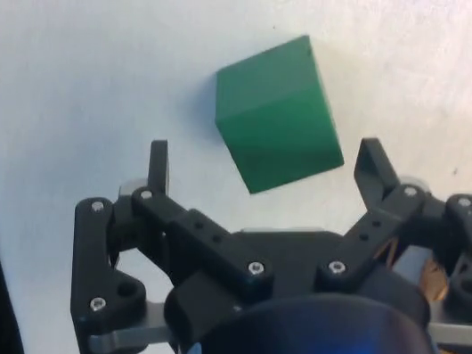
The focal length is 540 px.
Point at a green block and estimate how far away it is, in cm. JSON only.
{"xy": [272, 118], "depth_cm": 24.9}
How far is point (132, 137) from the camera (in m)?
0.32
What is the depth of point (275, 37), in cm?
27.5
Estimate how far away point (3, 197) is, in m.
0.36
